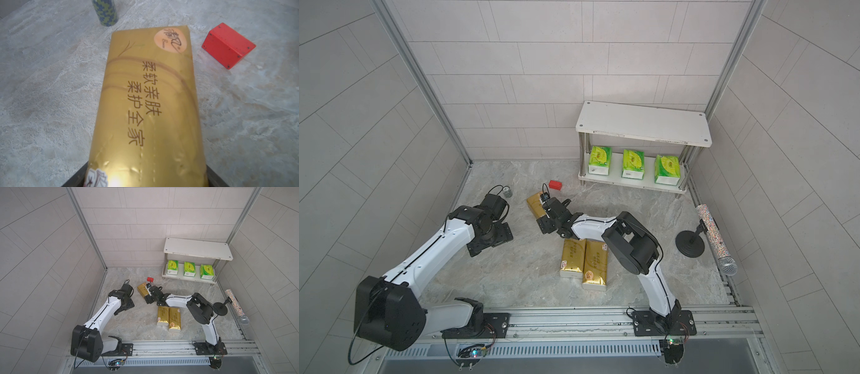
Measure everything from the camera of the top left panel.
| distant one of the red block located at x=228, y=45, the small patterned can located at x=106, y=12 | The small patterned can. |
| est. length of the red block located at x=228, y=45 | 5.8 cm. |
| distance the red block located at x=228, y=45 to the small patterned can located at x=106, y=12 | 22.2 cm. |
